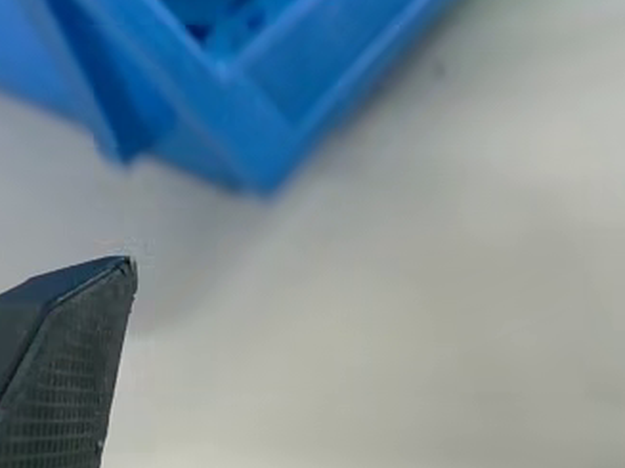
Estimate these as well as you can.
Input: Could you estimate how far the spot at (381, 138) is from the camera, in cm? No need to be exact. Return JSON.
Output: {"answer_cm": 21}
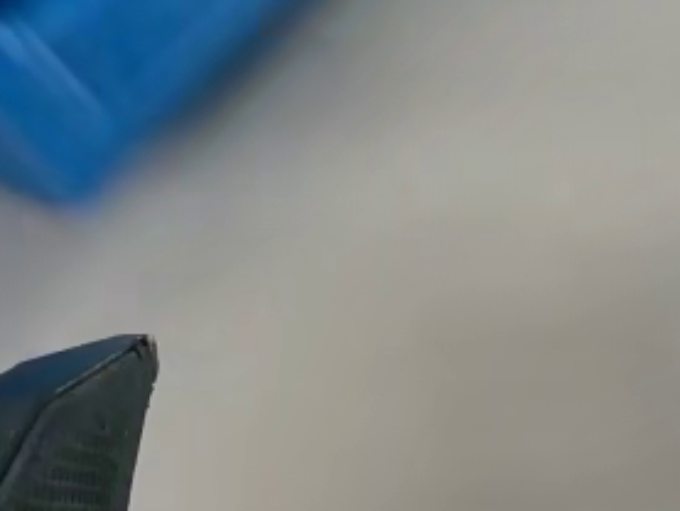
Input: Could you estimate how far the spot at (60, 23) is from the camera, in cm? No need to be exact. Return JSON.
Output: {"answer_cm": 18}
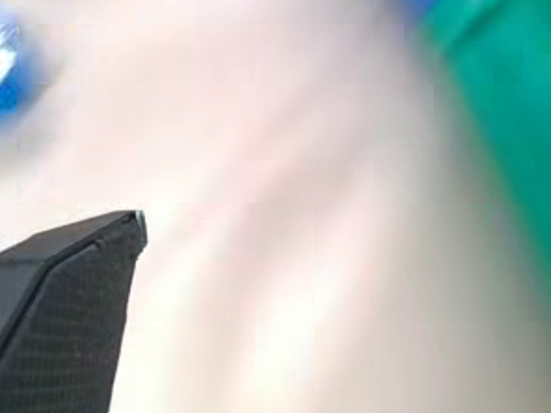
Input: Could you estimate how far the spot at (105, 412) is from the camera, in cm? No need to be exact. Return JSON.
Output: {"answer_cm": 9}
